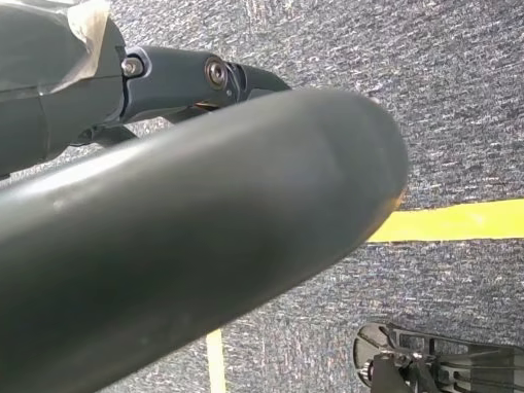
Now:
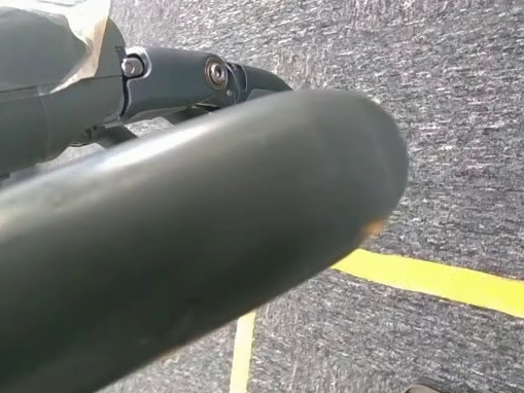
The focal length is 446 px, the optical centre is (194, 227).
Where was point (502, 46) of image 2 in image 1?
[366, 24]
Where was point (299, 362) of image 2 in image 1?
[265, 338]
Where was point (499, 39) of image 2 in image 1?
[363, 19]
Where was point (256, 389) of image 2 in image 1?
[234, 375]
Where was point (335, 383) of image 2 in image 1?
[300, 347]
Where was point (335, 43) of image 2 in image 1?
[237, 49]
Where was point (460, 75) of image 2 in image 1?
[341, 53]
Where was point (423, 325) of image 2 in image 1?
[360, 271]
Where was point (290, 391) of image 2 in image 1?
[264, 367]
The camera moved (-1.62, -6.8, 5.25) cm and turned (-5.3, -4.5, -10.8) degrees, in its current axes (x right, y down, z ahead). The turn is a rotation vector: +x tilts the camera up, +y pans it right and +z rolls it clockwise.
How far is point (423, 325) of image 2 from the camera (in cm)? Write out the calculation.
Match in image 1: (360, 271)
Lens distortion: small
Corrected for the turn = (360, 271) rotated by (5.3, 4.5, 10.8) degrees = (392, 265)
Parallax in y = 265 − 325 = -60 px
Pixels from centre = 265 − 227 = 38 px
Depth = (focal length × move down − pixels from centre × move ahead) ÷ parallax = (446 × (-6.8) − 38 × 5.25) ÷ (-60) = (-3032.8 − 199.5) ÷ (-60) = -3232.3 ÷ (-60) = 53.9 cm
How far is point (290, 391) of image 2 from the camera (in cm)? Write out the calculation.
Match in image 1: (264, 367)
Lens distortion: small
Corrected for the turn = (264, 367) rotated by (5.3, 4.5, 10.8) degrees = (274, 338)
Parallax in y = 338 − 391 = -53 px
Pixels from centre = 338 − 227 = 111 px
Depth = (focal length × move down − pixels from centre × move ahead) ÷ parallax = (446 × (-6.8) − 111 × 5.25) ÷ (-53) = (-3032.8 − 582.75) ÷ (-53) = -3615.55 ÷ (-53) = 68.2 cm
